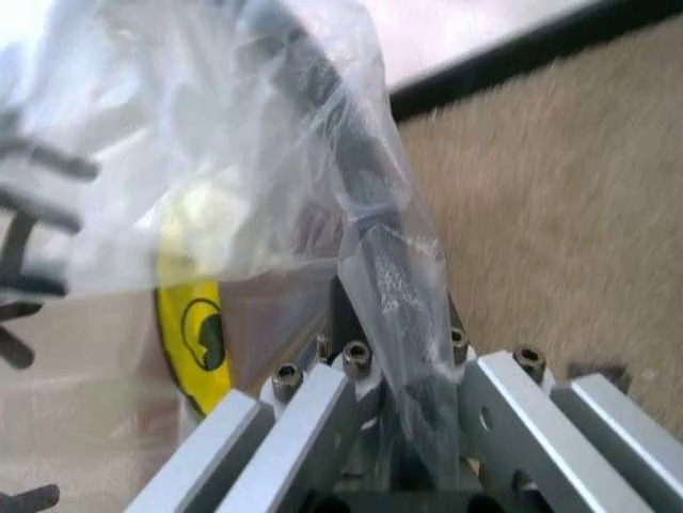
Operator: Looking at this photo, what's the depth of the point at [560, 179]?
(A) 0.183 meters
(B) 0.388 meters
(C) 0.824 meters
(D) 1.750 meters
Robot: B
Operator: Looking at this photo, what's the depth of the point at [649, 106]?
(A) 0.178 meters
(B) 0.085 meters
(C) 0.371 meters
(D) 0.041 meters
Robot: C
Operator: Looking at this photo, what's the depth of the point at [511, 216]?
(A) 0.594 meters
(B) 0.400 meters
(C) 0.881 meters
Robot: B
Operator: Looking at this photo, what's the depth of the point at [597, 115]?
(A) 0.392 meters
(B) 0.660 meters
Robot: A
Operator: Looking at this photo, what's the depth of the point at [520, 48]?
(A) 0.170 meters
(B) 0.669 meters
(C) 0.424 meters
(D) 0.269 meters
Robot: C
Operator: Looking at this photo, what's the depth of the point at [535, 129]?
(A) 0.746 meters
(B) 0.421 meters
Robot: B
